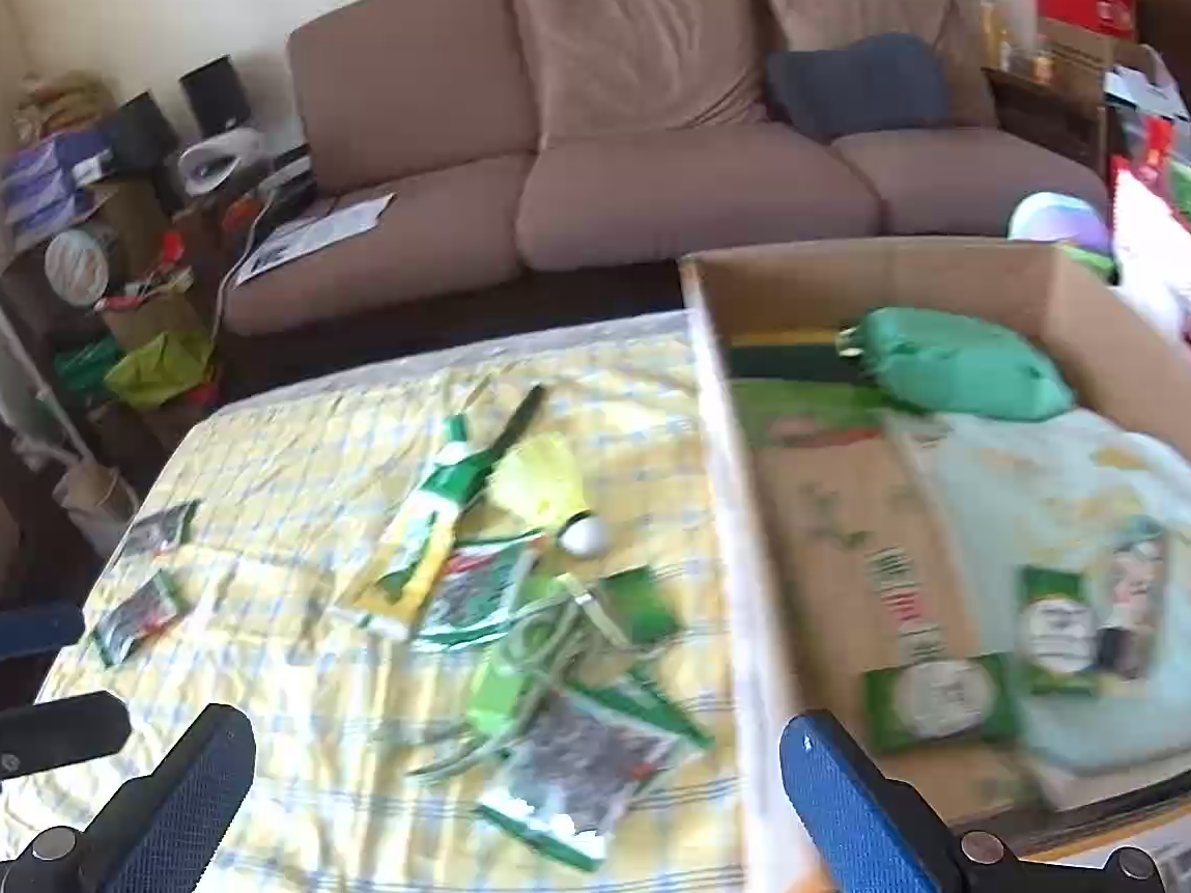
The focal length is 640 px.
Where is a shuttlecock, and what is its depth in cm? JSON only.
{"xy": [535, 482], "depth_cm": 40.8}
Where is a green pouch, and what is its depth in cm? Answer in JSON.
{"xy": [933, 360], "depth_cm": 28.1}
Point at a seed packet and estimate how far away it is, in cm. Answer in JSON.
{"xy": [149, 609], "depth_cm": 46.0}
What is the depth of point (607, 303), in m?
1.04
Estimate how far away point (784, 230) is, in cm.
91.2
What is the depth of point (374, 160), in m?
1.40
